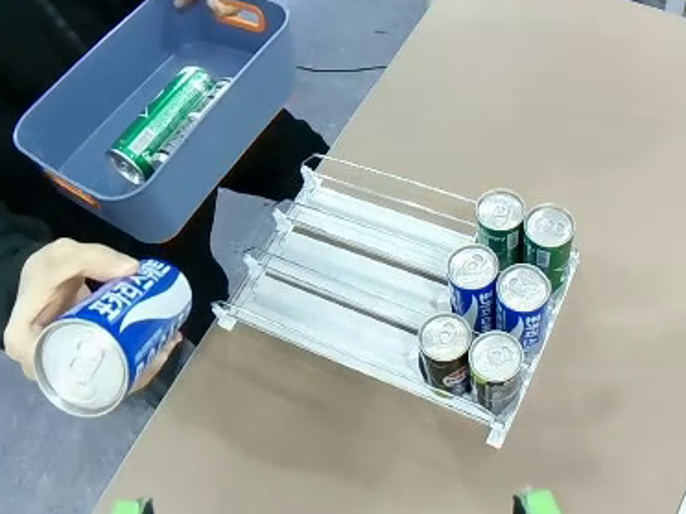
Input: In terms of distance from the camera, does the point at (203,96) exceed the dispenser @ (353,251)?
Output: No
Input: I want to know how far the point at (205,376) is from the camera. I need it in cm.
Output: That's 79.9 cm.
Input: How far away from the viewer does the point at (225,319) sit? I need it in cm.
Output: 82.0 cm.
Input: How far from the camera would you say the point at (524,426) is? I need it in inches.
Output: Roughly 27.2 in.
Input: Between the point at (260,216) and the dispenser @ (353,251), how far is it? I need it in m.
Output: 1.249 m
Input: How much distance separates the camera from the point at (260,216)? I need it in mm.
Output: It's roughly 2058 mm from the lens.
